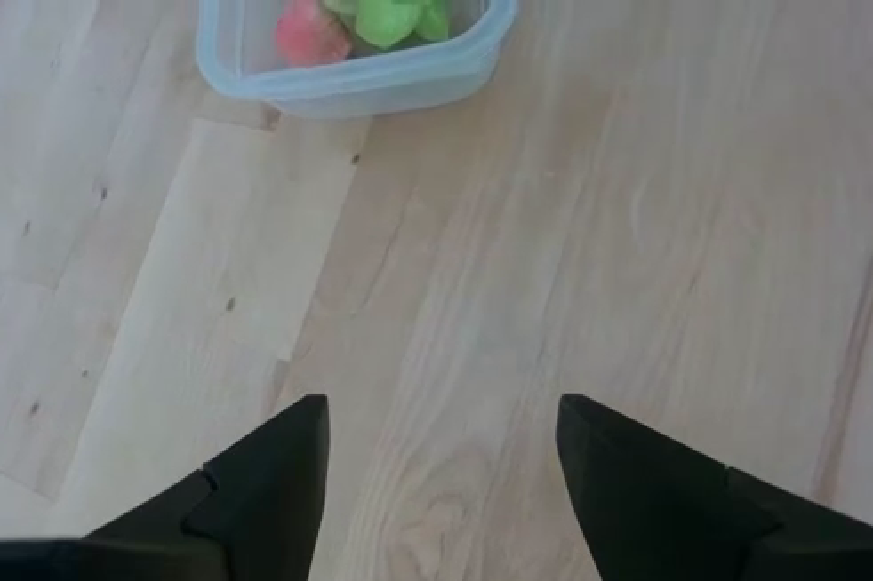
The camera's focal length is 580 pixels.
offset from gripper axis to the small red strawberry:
44 millimetres to the left; 84 millimetres up
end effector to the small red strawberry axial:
164 millimetres
